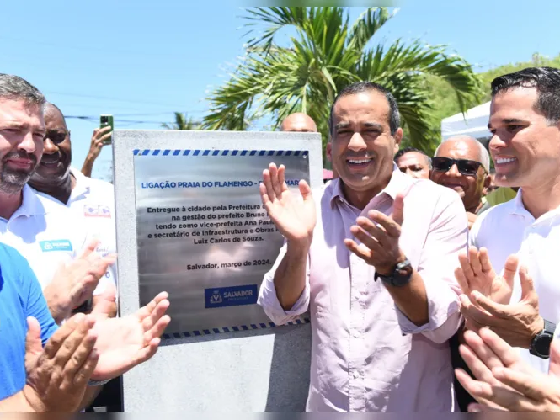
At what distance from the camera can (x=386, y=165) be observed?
238 cm

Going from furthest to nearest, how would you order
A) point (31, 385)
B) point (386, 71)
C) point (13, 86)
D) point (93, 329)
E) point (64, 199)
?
1. point (386, 71)
2. point (64, 199)
3. point (13, 86)
4. point (93, 329)
5. point (31, 385)

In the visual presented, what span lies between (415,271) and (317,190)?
76 centimetres

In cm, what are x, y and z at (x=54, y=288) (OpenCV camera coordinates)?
(-90, 31, 199)

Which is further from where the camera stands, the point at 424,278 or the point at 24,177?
the point at 24,177

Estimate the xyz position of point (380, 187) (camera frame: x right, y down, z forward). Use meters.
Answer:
(0.48, -0.11, 2.42)

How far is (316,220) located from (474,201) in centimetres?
185

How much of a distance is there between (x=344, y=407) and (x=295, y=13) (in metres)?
4.25

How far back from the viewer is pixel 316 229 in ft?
7.80

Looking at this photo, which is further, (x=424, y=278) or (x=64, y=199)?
(x=64, y=199)

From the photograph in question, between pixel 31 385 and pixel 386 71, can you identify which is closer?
pixel 31 385

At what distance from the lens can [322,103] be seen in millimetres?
7253

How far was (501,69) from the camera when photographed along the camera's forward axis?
95.7ft

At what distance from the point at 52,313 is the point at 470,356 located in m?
1.54

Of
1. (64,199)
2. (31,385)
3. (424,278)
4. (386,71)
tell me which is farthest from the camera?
(386,71)

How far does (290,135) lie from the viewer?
2675 millimetres

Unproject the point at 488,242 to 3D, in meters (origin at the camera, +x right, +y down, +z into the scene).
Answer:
(0.96, 0.15, 2.34)

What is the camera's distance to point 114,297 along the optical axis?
229 centimetres

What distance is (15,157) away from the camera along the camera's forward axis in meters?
2.44

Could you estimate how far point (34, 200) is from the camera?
8.61 feet

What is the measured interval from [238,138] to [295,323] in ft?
3.28

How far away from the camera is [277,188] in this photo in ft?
7.45

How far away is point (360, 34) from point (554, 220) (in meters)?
5.86
